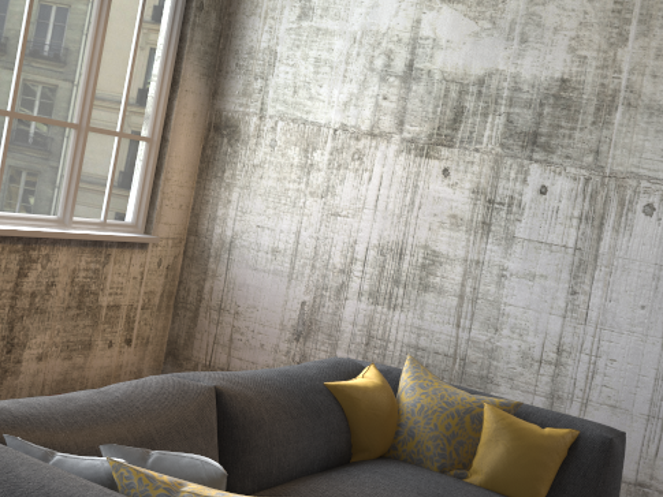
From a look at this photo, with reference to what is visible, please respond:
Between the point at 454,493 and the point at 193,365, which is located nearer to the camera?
the point at 454,493

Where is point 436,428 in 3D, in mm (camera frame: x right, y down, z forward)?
(380, 652, 4444)

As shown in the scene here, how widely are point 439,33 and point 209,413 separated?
13.7 ft

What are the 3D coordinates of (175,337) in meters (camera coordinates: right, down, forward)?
(-1.04, 0.60, 8.04)

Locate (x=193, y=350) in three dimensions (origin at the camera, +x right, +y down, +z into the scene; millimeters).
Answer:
(-913, 672, 7982)

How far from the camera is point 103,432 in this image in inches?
126

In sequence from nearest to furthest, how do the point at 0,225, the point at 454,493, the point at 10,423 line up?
the point at 10,423, the point at 454,493, the point at 0,225

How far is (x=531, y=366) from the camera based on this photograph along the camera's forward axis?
7040 millimetres

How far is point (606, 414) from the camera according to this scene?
6.86m

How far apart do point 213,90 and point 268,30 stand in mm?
546

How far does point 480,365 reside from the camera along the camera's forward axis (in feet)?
23.5

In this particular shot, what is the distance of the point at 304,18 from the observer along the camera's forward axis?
770 cm

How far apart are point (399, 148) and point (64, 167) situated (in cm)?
202

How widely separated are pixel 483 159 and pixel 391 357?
132cm

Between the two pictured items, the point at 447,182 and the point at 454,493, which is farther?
the point at 447,182

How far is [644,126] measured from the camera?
6805 millimetres

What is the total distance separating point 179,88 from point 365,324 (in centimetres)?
189

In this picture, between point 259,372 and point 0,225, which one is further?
point 0,225

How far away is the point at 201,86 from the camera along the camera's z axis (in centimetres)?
784

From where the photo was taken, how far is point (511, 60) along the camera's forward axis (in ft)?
23.4

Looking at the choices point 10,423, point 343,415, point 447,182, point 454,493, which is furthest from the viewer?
point 447,182

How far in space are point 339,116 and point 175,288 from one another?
161 cm

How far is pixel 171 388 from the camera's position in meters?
3.66
